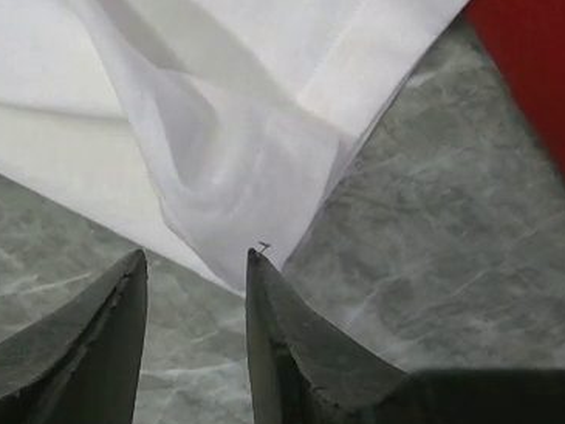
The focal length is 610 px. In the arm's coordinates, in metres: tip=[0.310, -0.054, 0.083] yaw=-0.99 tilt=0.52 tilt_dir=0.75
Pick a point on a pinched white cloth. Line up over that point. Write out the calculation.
Pinched white cloth: at (163, 22)
Where the gripper would land: (210, 211)
Gap right in the picture ≈ -0.019 m
Gap up in the picture ≈ 0.052 m
Picture right, in the arm's axes = (cos(yaw), sin(yaw)) = (cos(-0.99), sin(-0.99)) = (0.549, -0.836)
Picture up, in the arm's axes = (-sin(yaw), cos(yaw)) = (0.836, 0.549)
Move = gap right * picture right + gap up * picture up = -0.019 * (0.549, -0.836) + 0.052 * (0.836, 0.549) = (0.033, 0.044) m
New position = tip + move = (0.310, -0.054) + (0.033, 0.044) = (0.343, -0.010) m
Distance to move = sqrt(0.033^2 + 0.044^2) = 0.055 m
Lined up before the move (within 0.02 m)? 0.055 >= 0.02, so no
